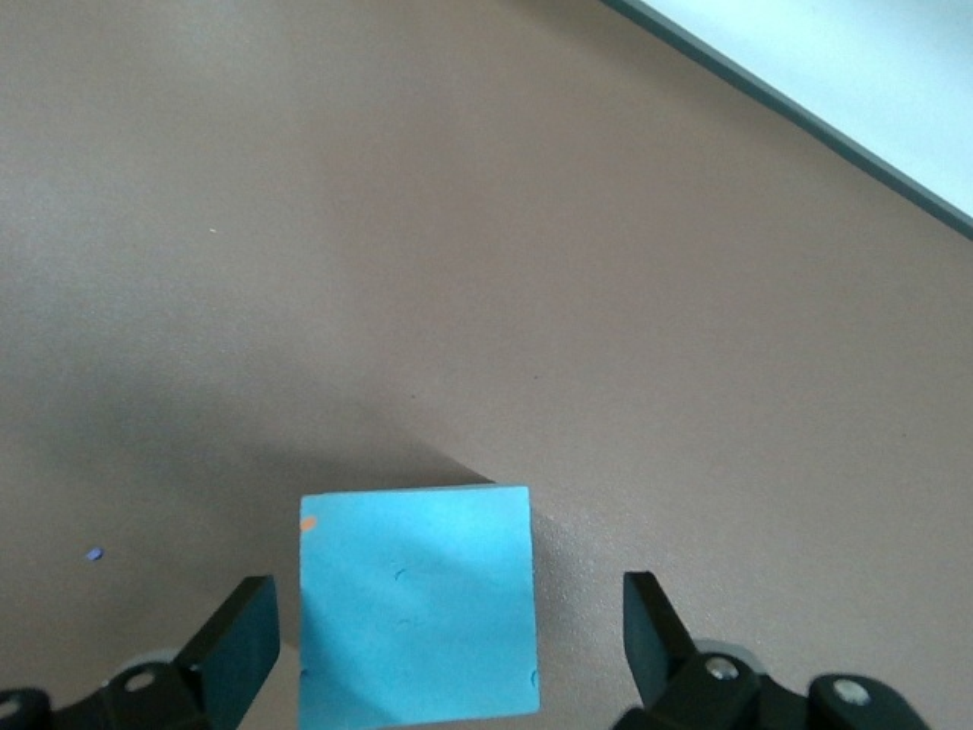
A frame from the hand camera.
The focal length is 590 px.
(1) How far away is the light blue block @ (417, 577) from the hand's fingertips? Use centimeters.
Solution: ~1.2 centimeters.
